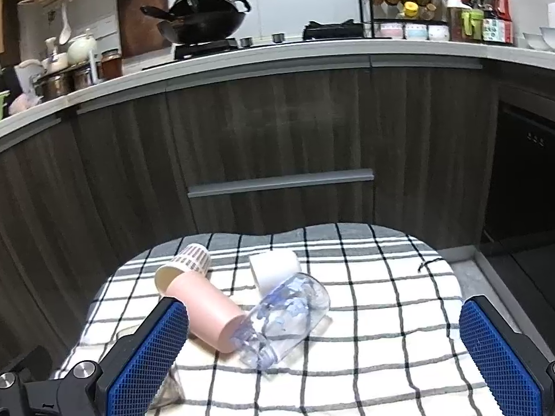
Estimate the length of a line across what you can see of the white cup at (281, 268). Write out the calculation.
Real size ≈ 6.7 cm
Endpoints: (253, 278), (299, 262)
Apparent size = √((299 - 253)² + (278 - 262)²) = 49 px
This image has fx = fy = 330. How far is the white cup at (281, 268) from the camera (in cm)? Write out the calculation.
Distance = focal length × real size / apparent size = 330 × 6.7 / 49 = 45.1 cm
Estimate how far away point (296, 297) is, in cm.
37.0
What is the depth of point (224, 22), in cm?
96.5
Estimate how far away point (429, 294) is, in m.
0.445
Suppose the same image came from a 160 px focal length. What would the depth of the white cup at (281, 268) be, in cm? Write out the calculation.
Distance = focal length × real size / apparent size = 160 × 6.7 / 49 = 21.9 cm
